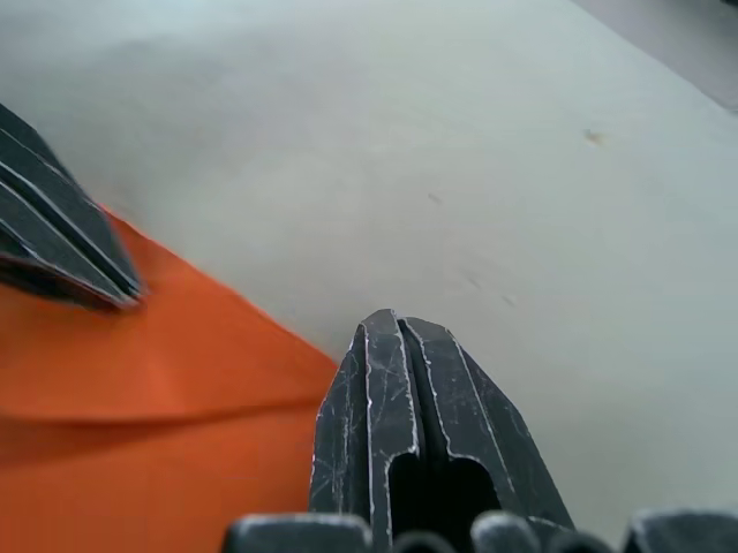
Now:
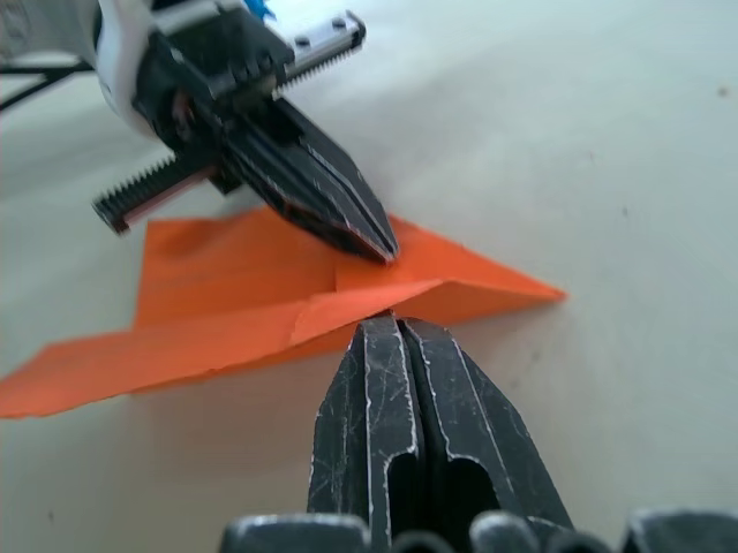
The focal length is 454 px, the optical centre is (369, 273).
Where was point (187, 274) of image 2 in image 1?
out of view
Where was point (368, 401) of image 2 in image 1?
on the gripper
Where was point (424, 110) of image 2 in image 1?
[208, 74]
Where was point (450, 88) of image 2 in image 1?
[252, 50]
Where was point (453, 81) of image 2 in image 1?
[259, 41]
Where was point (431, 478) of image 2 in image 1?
on the gripper
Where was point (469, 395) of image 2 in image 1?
on the gripper
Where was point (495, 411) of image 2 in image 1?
on the gripper
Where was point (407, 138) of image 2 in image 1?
[172, 112]
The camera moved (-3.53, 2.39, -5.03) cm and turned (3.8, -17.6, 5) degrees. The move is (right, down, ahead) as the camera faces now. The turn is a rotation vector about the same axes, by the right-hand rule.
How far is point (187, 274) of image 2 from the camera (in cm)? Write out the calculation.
In image 1: out of view, so can't triangulate
Estimated depth ≈ 17.1 cm
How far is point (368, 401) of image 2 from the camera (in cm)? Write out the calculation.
In image 1: it moves with the camera, so can't triangulate
Estimated depth ≈ 6.4 cm
